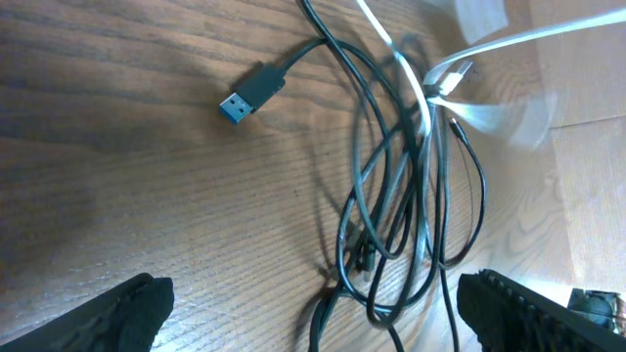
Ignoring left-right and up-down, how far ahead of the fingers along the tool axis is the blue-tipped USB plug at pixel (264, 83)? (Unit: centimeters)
approx. 10.8 cm
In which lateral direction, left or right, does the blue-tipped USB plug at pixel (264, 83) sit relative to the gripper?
left
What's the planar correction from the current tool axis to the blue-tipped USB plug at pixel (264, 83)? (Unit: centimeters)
left 2.8 cm, up 4.1 cm
